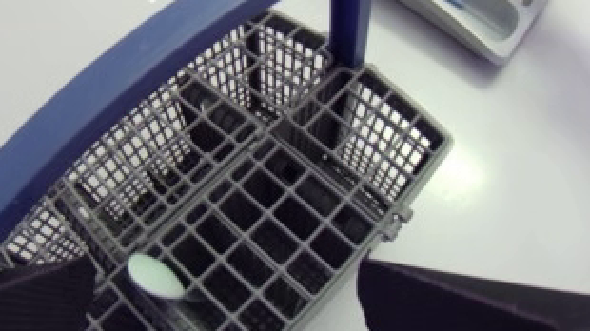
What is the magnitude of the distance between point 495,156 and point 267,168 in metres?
0.235

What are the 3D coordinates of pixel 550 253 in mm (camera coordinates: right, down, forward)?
(215, 72, 308)

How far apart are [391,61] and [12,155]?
13.56 inches

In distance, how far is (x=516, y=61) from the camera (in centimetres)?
39.4

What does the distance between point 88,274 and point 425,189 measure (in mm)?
279

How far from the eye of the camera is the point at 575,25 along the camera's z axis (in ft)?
1.409

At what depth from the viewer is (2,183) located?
0.089m

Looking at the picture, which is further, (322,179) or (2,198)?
(322,179)

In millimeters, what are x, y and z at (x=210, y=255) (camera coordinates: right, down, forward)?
(-38, 42, 192)

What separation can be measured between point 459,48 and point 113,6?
1.179 ft

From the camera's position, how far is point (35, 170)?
3.55 inches

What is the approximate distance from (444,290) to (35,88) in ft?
1.341

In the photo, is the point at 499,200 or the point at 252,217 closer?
the point at 252,217

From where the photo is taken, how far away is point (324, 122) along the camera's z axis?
219 millimetres

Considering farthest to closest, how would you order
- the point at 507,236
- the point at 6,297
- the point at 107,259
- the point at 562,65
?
the point at 562,65 → the point at 507,236 → the point at 107,259 → the point at 6,297

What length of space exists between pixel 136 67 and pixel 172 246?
0.328 feet

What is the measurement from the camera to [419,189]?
19.7cm

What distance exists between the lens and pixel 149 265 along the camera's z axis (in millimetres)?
158

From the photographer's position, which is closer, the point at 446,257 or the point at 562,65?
the point at 446,257

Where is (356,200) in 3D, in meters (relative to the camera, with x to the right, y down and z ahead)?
(0.028, 0.016, 0.193)

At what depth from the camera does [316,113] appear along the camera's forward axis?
0.700 feet

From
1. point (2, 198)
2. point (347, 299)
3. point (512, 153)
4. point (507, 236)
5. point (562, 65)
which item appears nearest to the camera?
point (2, 198)

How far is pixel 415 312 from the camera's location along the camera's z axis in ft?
0.274
